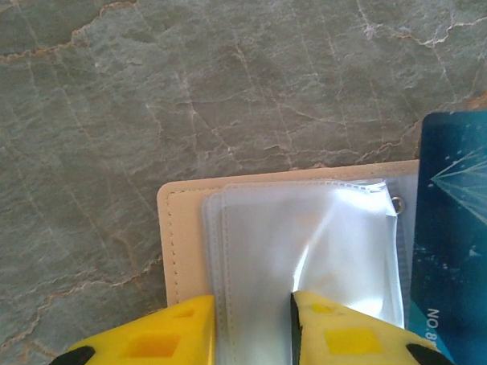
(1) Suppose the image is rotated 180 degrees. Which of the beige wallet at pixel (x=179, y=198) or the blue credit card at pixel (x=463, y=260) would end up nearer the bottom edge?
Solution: The beige wallet.
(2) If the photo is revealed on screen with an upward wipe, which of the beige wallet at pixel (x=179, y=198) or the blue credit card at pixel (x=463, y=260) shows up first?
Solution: The blue credit card.
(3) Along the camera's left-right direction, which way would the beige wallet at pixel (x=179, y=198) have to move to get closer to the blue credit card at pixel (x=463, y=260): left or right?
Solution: Right.
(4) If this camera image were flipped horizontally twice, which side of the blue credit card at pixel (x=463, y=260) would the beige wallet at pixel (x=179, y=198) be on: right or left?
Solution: Left.
